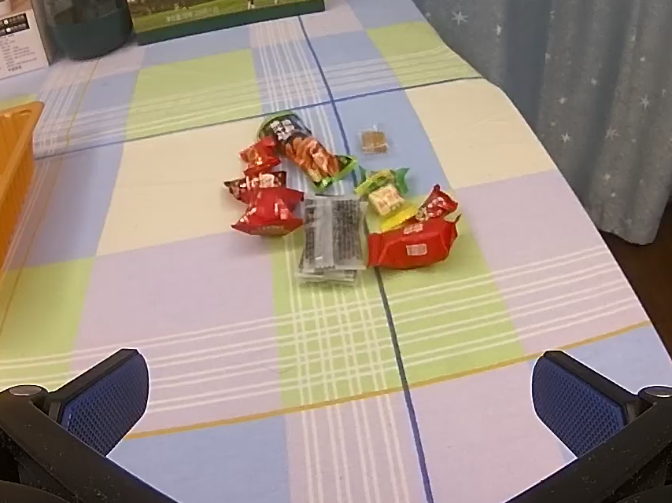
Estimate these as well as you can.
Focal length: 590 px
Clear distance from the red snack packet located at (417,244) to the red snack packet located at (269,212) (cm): 5 cm
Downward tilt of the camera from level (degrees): 44°
